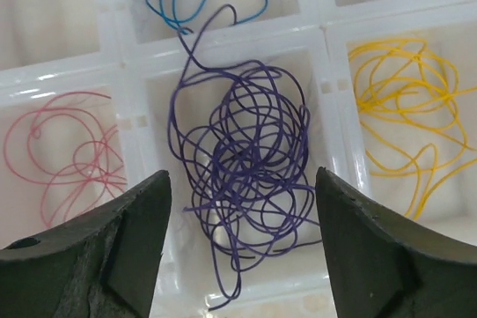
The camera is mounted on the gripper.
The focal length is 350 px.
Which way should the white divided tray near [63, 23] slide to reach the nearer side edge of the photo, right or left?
Left
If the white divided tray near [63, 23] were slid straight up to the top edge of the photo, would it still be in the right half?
No
